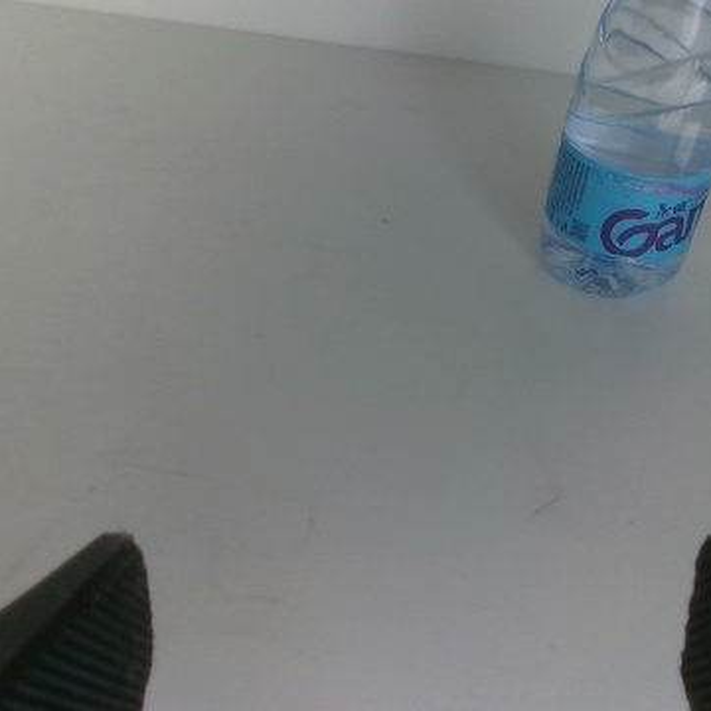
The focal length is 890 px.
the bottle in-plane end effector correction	right by 4 inches, up by 1 inch
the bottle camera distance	14 inches
